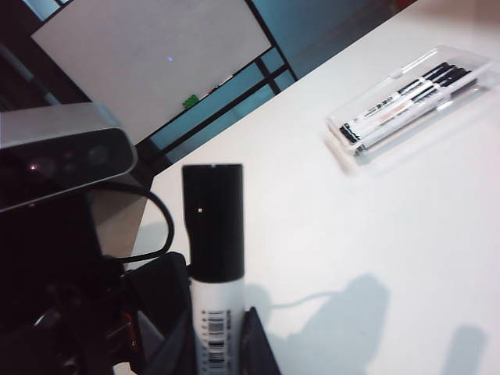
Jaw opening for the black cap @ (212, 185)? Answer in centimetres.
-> 1.5 cm
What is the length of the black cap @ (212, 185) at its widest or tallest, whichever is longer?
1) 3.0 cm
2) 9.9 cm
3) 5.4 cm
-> 1) 3.0 cm
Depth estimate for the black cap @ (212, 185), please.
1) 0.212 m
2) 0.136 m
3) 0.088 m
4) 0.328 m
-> 3) 0.088 m
